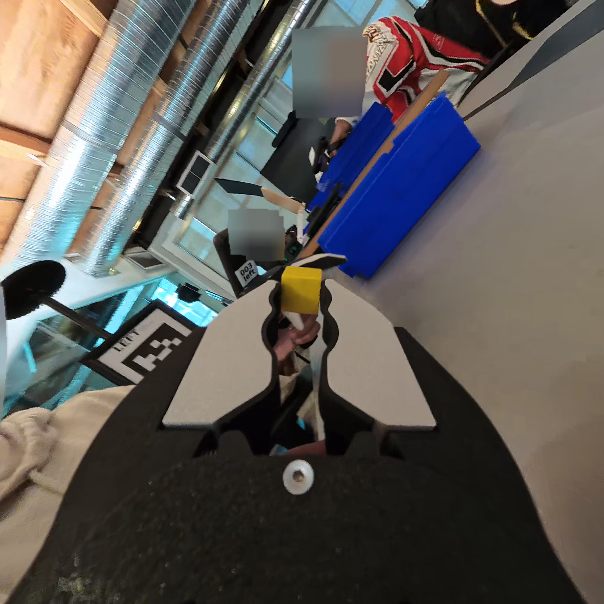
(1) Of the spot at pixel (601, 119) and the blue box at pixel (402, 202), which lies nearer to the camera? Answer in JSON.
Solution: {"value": "spot at pixel (601, 119)"}
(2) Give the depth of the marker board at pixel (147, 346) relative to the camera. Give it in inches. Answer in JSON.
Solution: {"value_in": 27.3}
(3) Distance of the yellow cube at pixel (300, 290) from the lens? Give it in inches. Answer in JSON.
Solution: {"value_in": 5.1}
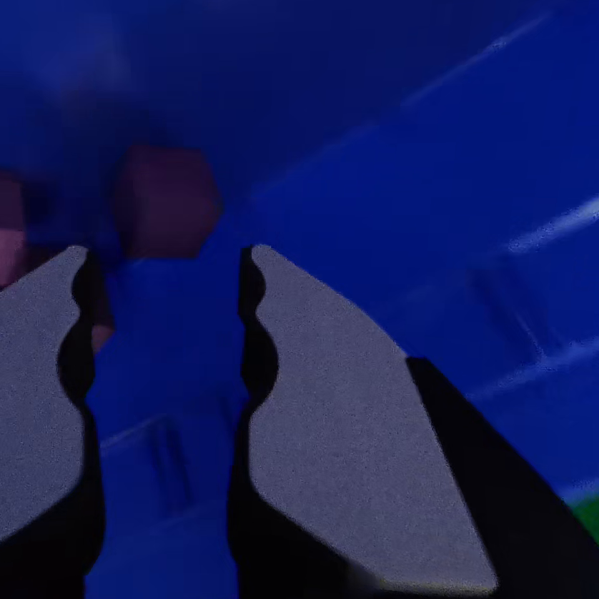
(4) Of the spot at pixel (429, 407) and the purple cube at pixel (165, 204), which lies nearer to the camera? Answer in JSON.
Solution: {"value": "spot at pixel (429, 407)"}
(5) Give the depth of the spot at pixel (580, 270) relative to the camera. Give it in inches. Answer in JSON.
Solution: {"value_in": 5.5}
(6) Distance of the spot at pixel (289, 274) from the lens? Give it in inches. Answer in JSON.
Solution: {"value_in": 4.6}
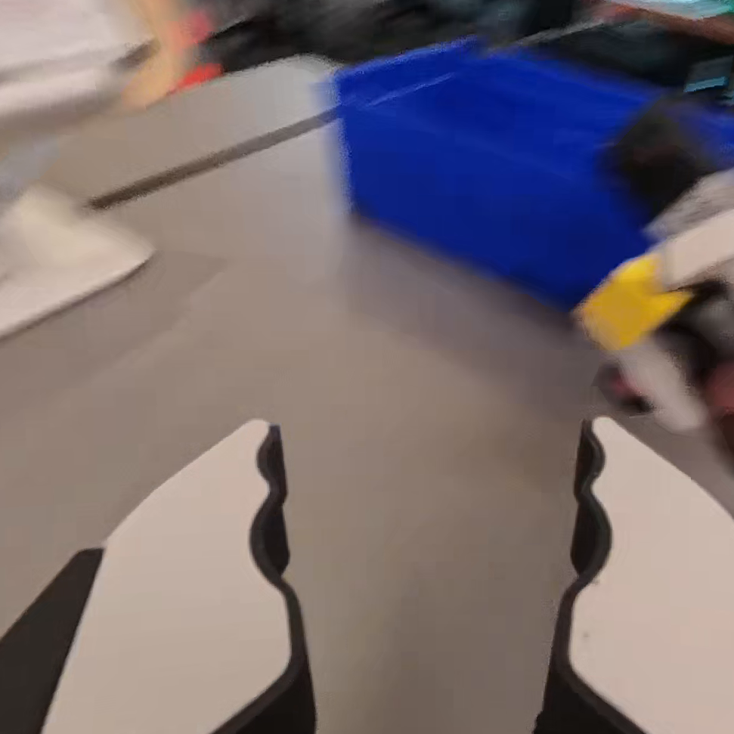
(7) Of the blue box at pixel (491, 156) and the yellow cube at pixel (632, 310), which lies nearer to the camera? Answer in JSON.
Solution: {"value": "yellow cube"}
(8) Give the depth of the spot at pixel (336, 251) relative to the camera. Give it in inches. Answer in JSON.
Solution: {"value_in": 20.5}
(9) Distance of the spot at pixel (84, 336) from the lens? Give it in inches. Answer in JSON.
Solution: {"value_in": 16.5}
